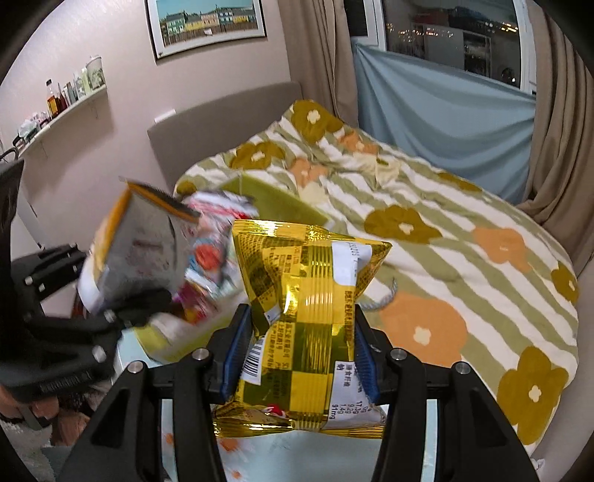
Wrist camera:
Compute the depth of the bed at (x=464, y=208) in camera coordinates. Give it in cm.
70.7 centimeters
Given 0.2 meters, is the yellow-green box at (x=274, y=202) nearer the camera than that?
no
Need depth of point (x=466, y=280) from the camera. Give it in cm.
52.6 centimeters
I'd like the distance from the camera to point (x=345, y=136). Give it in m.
1.043 meters
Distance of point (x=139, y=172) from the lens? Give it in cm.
101.2 centimeters
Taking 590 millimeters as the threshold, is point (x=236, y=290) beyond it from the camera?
no
